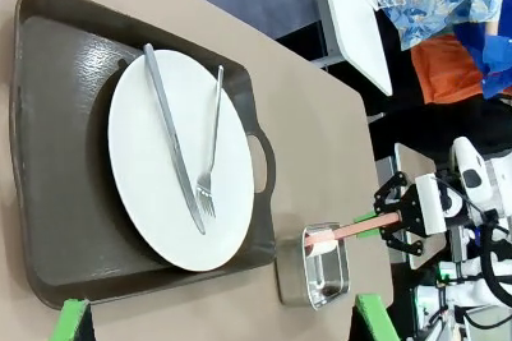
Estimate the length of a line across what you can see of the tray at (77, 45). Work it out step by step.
Actual span ≈ 28.1 cm
Opposite edges: (125, 16), (159, 288)
Span in pixels = √((159 - 125)² + (288 - 16)²) = 274 px
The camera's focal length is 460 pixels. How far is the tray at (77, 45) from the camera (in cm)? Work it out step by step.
Distance = focal length × actual span / span in pixels = 460 × 28.1 / 274 = 47.2 cm
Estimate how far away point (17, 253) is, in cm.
35.1
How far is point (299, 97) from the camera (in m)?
0.865
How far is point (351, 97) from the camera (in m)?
1.164
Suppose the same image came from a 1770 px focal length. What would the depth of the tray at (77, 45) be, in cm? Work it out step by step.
Distance = focal length × actual span / span in pixels = 1770 × 28.1 / 274 = 181.5 cm
